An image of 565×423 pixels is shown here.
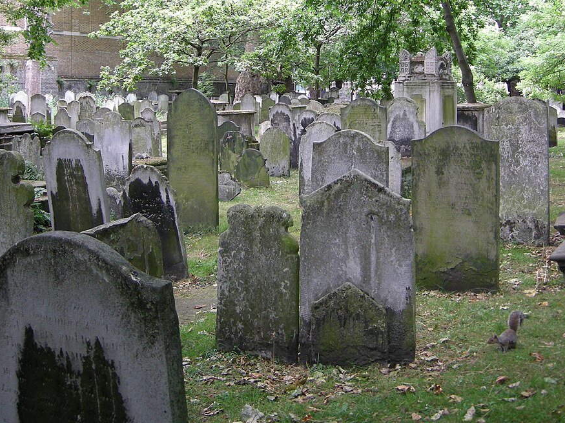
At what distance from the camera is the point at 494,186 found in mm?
7043

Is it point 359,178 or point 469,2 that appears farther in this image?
point 469,2

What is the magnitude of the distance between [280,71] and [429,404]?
87.4 feet

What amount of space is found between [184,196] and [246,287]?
16.6ft

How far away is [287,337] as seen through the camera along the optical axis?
5.59 m

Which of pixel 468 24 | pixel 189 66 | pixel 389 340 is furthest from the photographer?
pixel 189 66

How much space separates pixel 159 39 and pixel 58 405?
70.3 ft

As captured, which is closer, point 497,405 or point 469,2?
point 497,405

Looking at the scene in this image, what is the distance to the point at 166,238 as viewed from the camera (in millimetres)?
8361

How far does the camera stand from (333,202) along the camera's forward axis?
5307 millimetres

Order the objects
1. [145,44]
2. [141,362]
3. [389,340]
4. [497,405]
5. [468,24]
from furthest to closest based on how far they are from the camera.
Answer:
[145,44]
[468,24]
[389,340]
[497,405]
[141,362]

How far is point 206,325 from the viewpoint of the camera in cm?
658

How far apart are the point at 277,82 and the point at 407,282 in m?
34.2

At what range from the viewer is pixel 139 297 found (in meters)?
3.20

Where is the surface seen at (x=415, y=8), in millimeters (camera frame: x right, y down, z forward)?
(2715, -4162, 15564)

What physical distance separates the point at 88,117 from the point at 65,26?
69.7 feet

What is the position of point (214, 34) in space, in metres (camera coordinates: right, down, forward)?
(-2.19, -5.68, 24.21)

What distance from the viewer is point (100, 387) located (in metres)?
3.41

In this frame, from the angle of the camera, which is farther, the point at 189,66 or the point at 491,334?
the point at 189,66

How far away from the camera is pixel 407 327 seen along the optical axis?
533 centimetres

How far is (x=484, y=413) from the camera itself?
4395 mm

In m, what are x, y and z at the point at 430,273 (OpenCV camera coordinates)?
(1.44, 0.61, 7.41)

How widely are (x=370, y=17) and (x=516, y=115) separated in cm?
755
